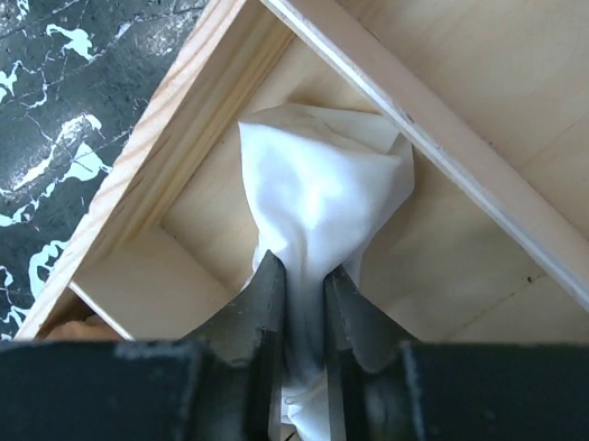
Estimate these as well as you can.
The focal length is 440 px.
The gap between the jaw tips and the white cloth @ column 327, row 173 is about 0.045 meters.
